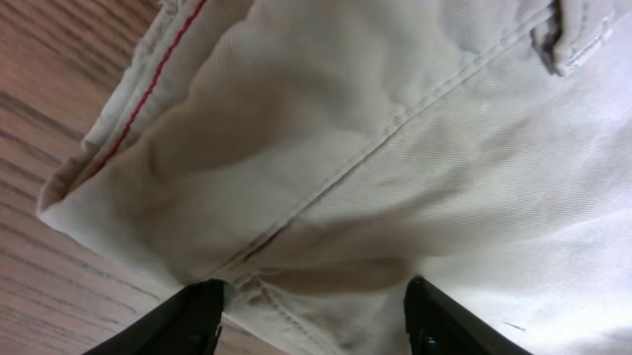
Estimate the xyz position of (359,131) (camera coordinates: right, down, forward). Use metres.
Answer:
(0.012, -0.013, 0.087)

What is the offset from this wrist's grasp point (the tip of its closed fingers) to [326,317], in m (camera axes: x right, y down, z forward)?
(0.004, 0.014, 0.015)

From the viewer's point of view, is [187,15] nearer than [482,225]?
Yes

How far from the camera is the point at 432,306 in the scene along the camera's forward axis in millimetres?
76

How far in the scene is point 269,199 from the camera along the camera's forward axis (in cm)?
9.2

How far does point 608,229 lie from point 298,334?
11.2 centimetres

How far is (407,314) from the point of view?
95 mm

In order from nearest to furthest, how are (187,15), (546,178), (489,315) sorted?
1. (187,15)
2. (546,178)
3. (489,315)

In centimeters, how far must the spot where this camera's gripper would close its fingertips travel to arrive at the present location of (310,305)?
1.4

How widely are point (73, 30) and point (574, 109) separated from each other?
133 mm

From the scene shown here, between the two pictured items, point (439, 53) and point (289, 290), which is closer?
point (439, 53)

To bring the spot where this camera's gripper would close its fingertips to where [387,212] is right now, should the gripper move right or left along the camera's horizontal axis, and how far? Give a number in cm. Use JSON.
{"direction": "right", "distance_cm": 2.2}

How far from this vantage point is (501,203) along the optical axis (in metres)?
0.10

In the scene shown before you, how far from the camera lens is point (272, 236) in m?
0.10

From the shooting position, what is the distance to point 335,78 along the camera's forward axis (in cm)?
8.1

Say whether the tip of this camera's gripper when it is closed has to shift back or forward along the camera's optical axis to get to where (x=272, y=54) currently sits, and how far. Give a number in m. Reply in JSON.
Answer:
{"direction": "back", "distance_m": 0.017}

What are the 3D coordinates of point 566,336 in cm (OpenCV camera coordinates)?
(10.1, 6.4, 12.9)

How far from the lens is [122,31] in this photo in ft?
0.25

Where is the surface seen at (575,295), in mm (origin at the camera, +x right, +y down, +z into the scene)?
(97, 44, 119)

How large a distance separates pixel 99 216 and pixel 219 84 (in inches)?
1.99

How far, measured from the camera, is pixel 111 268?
10.0cm

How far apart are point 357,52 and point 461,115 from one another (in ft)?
0.11

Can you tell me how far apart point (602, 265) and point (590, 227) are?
0.02m

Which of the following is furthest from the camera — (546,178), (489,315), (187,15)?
(489,315)

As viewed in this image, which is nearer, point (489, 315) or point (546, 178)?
point (546, 178)

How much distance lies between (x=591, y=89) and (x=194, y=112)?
0.354 feet

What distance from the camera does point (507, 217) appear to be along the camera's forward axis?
0.10m
